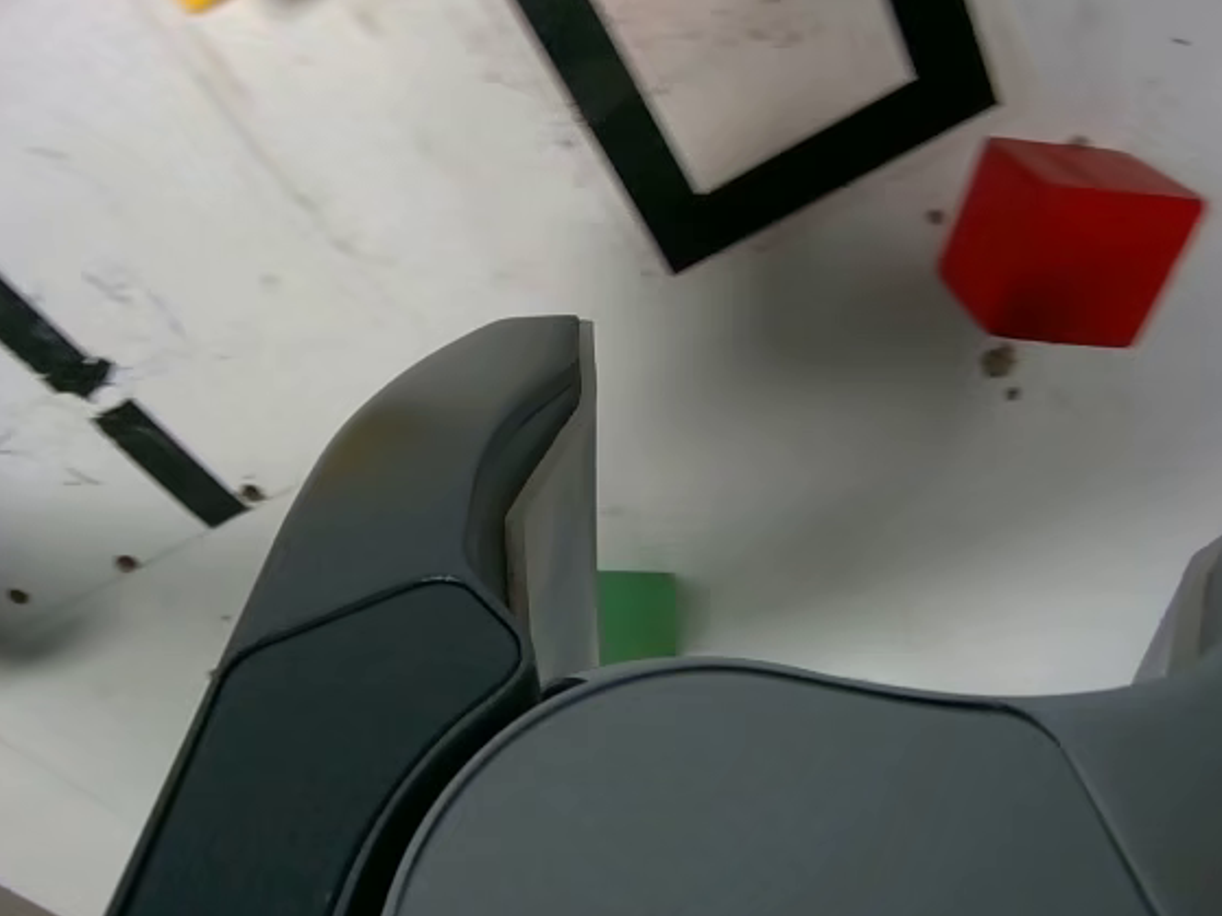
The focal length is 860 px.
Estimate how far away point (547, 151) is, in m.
0.231
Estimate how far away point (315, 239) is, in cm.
24.6
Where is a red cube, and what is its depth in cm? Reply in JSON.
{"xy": [1067, 241], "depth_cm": 20.3}
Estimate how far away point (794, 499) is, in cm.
29.6
